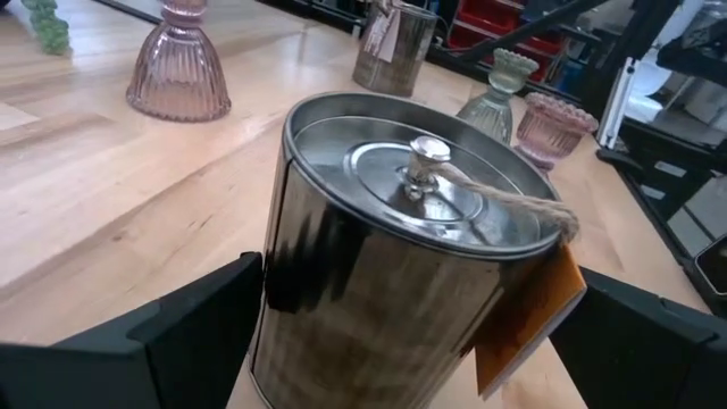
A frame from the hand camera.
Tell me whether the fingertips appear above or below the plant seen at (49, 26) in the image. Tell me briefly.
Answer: In the image, the fingertips are below the plant seen at (49, 26).
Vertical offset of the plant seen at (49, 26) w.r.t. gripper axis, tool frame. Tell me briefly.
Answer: 3.6 in up relative to the gripper axis.
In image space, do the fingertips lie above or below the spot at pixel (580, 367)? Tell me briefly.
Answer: In the image, the fingertips are above the spot at pixel (580, 367).
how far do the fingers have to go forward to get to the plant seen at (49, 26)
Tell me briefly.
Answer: 8.9 in in the pointing direction.
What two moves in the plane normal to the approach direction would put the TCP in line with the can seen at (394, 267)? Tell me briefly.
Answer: 0.2 in to the left and 0.8 in up.
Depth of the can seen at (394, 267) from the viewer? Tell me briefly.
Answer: Around 2.8 in.
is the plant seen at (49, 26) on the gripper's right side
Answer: Nope
